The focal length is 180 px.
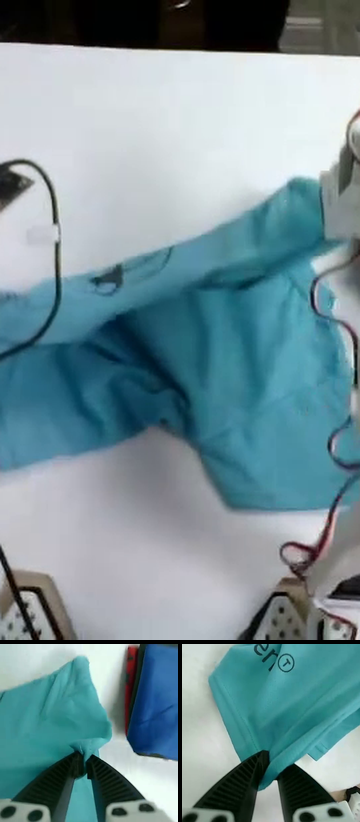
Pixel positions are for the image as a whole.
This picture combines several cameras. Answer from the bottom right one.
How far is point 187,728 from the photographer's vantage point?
0.216 m

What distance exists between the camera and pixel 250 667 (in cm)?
18.2

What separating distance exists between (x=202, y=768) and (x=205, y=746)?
3.4 cm

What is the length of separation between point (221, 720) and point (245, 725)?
39 millimetres

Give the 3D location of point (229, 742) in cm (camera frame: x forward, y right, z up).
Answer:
(21.9, -5.1, -1.2)

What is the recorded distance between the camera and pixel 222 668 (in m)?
0.183

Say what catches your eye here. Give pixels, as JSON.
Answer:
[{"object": "teal shirt", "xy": [309, 696]}]

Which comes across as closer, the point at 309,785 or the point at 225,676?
the point at 309,785

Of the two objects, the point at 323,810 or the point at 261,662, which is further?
the point at 261,662

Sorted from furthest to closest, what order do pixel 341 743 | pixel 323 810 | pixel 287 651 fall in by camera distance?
pixel 341 743, pixel 287 651, pixel 323 810

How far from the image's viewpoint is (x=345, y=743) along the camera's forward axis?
0.211 meters

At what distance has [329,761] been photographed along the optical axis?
0.221 meters

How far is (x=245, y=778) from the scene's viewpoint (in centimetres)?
10.0

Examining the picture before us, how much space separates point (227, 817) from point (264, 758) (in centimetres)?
5.4

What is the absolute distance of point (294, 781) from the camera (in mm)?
98

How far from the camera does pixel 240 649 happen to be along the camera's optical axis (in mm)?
174

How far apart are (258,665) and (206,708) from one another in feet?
0.250

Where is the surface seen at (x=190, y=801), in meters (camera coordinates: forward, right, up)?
(0.260, -0.115, -0.099)
